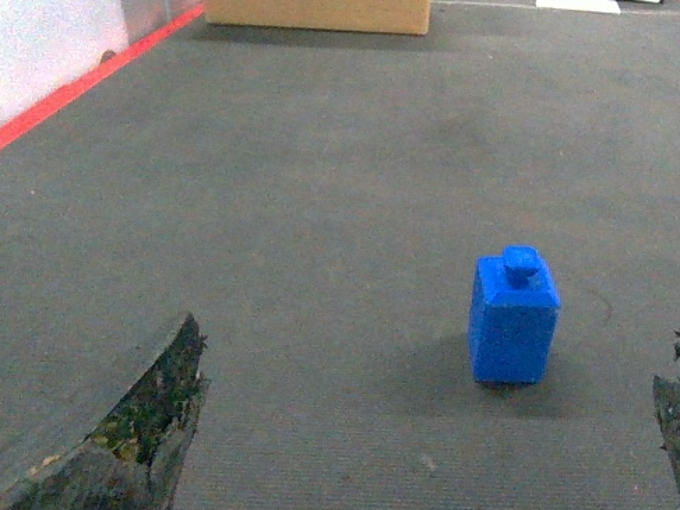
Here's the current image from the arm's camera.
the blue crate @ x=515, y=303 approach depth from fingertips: 18.6 cm
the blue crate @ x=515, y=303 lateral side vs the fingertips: right
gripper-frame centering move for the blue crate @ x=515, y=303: right: 6.2 cm and down: 14.7 cm
